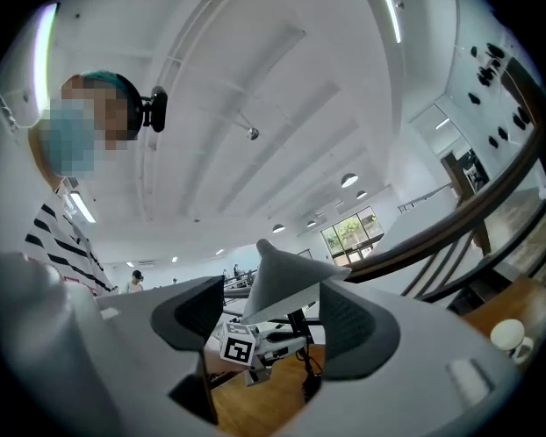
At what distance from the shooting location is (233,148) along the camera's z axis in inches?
115.12

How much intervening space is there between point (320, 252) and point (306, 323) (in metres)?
7.530

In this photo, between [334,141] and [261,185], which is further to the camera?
[261,185]

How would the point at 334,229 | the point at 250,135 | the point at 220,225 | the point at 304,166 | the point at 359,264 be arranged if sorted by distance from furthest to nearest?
1. the point at 334,229
2. the point at 220,225
3. the point at 304,166
4. the point at 250,135
5. the point at 359,264

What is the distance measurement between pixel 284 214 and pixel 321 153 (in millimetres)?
3722

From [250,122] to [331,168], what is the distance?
11.588 ft

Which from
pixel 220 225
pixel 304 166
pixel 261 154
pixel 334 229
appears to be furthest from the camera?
pixel 334 229

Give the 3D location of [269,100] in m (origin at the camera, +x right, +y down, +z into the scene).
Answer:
(-0.046, -2.374, 2.126)

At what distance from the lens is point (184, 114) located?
5.666ft

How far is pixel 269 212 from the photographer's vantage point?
6.471 m

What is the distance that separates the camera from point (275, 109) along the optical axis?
235.0 cm

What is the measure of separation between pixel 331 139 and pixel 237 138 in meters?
2.805

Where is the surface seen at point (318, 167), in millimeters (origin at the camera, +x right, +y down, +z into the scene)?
(1644, -1853, 4484)

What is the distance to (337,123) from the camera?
3.035 metres

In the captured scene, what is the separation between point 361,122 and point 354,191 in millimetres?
3867

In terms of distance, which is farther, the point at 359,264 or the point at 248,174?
the point at 248,174

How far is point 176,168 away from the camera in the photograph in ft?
8.850

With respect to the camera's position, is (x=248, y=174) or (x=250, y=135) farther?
(x=248, y=174)

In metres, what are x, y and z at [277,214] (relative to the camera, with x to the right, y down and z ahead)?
(0.249, -0.204, 6.796)

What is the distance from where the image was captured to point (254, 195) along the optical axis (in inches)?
196.20

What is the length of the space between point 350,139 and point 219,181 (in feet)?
14.480

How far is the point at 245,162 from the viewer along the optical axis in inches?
136.73

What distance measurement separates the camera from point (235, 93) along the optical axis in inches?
69.67
